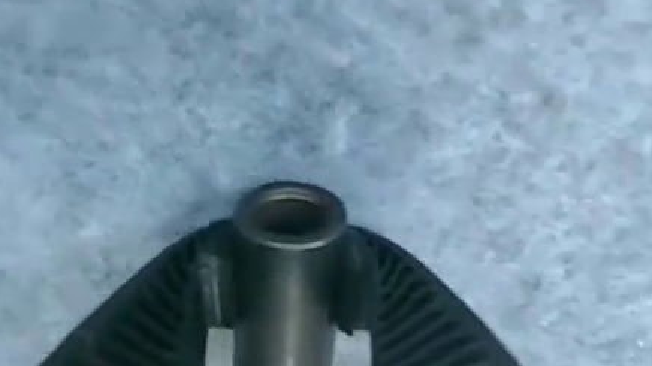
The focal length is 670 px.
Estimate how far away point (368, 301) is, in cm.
10.6
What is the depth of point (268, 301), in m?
0.109
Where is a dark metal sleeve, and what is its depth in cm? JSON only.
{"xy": [281, 296], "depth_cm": 10.8}
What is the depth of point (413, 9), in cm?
10.2
